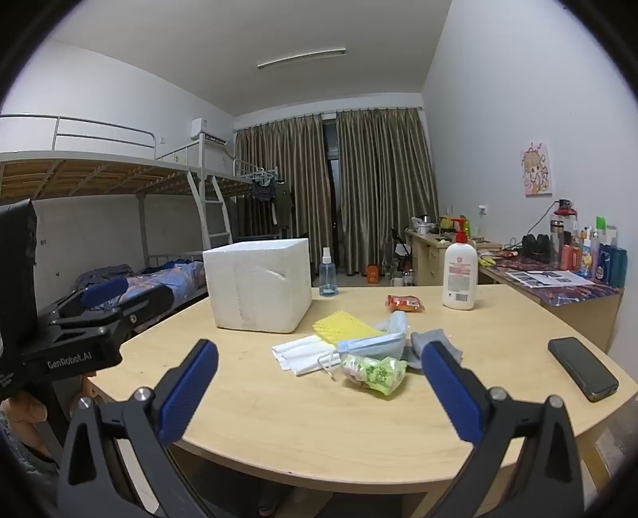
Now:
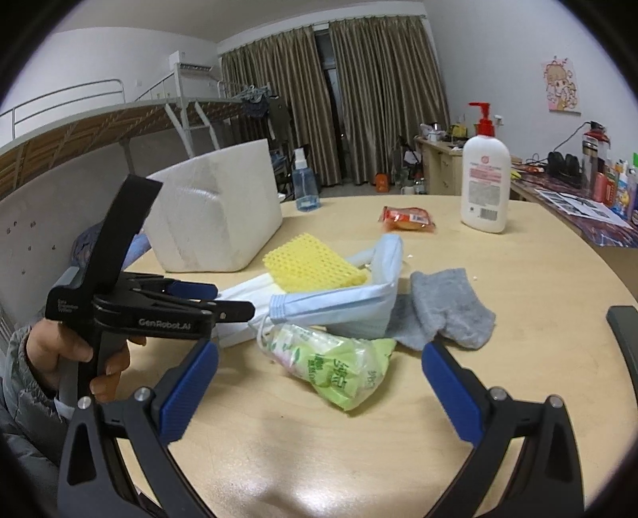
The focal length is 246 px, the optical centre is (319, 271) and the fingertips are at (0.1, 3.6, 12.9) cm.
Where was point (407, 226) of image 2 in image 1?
[405, 308]
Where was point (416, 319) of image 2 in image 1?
[416, 356]
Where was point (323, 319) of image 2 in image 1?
[369, 351]
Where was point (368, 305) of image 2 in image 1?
[393, 343]
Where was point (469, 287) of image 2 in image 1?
[446, 337]
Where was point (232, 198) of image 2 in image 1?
[293, 281]
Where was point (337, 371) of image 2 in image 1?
[381, 373]
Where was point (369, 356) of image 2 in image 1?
[397, 364]
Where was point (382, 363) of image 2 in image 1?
[402, 370]
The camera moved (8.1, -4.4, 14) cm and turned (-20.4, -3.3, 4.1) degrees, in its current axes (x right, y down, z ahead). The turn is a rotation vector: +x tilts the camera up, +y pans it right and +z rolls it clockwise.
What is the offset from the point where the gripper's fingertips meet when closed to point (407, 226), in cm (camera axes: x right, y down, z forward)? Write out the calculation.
Match in image 1: (405, 308)
Lens distortion: too large to triangulate
Depth by eye ~ 33.5 cm
Right of the camera ~ 12.8 cm
Down from the camera ~ -6.6 cm
Offset = (right, down, depth) - fingertips = (12.8, -6.6, 33.5) - (0.1, 3.6, 12.9) = (12.7, -10.2, 20.6) cm
Between the fingers? no
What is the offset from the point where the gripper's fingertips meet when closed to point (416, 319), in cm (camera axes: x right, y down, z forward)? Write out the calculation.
Match in image 1: (416, 356)
Lens distortion: too large to triangulate
Depth by eye ~ 18.9 cm
Right of the camera ~ 8.1 cm
Down from the camera ~ 4.0 cm
Offset = (right, down, depth) - fingertips = (8.1, 4.0, 18.9) - (0.1, 3.6, 12.9) = (8.0, 0.4, 6.0) cm
Between the fingers? no
